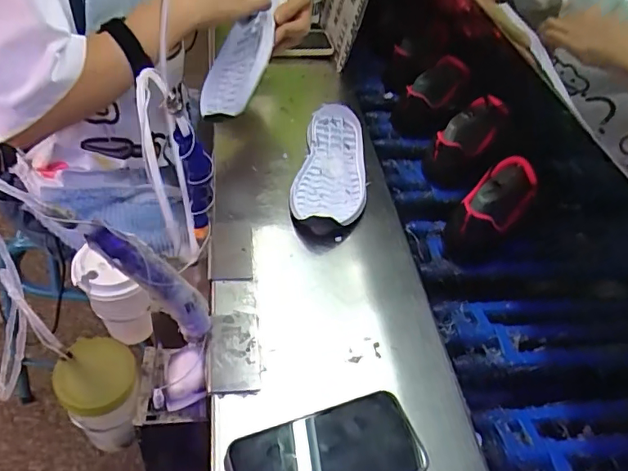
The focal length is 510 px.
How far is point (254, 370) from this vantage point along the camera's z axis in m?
0.50

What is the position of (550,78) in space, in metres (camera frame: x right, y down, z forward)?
(0.349, -0.231, 0.754)

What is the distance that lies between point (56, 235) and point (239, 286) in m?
0.37

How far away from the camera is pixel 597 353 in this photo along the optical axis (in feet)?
2.04

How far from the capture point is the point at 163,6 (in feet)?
1.89

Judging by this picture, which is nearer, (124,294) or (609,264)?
(124,294)

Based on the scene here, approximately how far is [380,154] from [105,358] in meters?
0.59

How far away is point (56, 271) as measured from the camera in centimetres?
94.2

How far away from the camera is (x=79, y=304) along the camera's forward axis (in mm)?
983

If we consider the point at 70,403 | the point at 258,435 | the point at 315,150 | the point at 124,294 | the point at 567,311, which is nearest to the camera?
the point at 258,435

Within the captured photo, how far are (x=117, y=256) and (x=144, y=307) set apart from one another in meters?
0.20

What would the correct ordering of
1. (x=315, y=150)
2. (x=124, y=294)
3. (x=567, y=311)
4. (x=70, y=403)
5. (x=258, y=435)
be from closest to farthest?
(x=258, y=435), (x=70, y=403), (x=124, y=294), (x=567, y=311), (x=315, y=150)

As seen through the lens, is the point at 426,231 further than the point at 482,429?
Yes

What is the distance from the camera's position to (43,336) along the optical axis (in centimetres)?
48.8

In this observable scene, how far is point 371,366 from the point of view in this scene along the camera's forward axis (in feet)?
1.71

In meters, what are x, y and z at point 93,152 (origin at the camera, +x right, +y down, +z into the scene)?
(-0.307, -0.116, 0.713)

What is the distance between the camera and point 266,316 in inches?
21.49

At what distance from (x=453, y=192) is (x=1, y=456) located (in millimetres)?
1112

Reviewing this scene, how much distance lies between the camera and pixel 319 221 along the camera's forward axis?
632 mm

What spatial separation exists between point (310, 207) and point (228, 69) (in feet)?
0.73

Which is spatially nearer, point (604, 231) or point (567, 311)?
point (567, 311)

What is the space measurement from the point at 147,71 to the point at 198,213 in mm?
194

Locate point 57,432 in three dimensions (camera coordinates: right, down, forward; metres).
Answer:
(-0.596, 0.459, 1.187)
